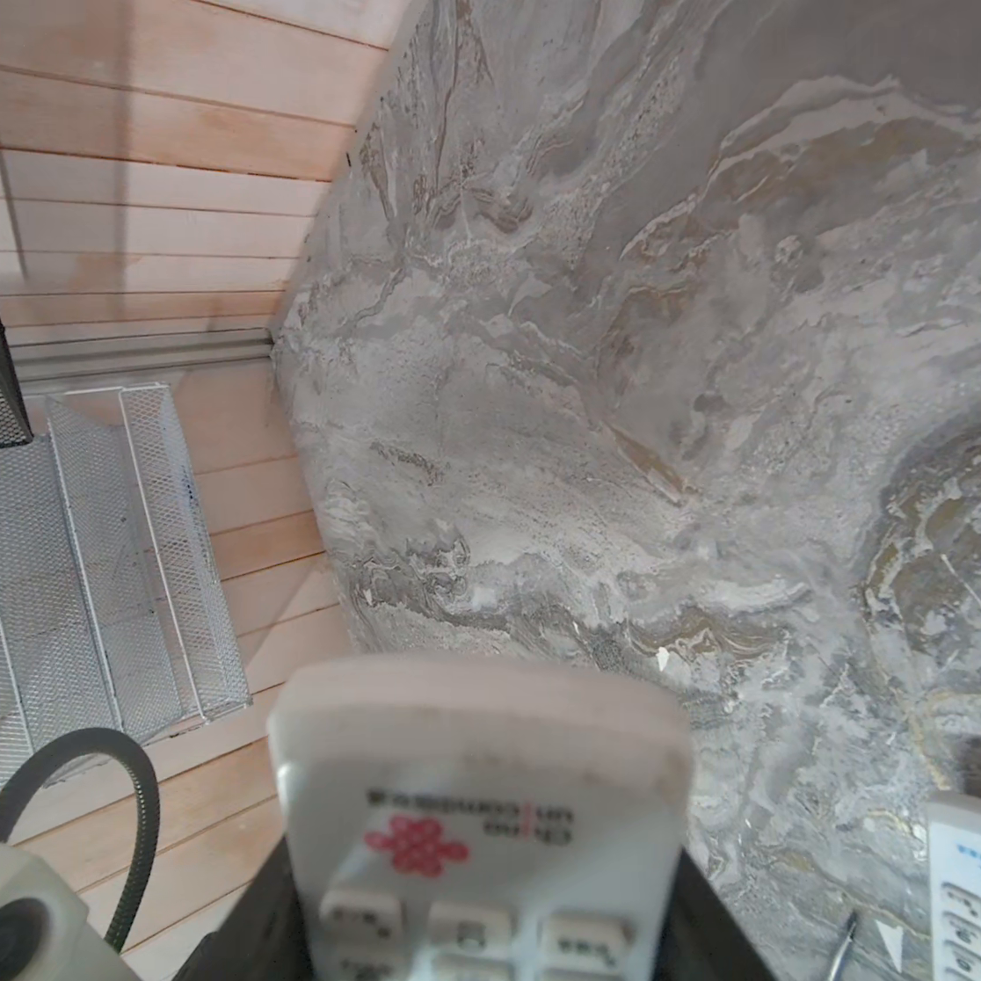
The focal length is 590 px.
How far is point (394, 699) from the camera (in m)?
0.065
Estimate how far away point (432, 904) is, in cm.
7.2
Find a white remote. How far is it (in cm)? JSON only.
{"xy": [481, 785], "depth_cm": 6.4}
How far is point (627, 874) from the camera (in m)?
0.066
